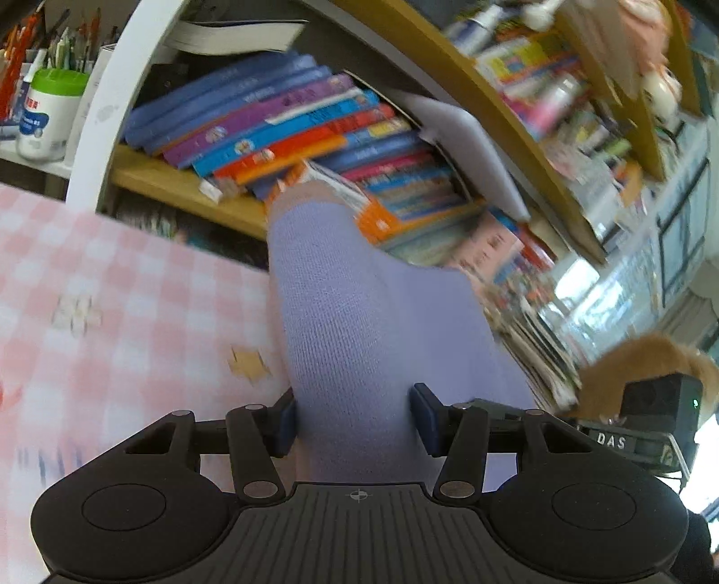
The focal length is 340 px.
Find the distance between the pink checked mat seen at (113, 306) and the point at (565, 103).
63.5 centimetres.
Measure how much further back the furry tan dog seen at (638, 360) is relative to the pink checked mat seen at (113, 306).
26.8 centimetres.
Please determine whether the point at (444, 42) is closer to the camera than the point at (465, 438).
No.
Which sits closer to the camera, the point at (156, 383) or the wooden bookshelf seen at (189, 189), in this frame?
The point at (156, 383).
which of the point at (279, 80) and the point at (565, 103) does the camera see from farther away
The point at (565, 103).
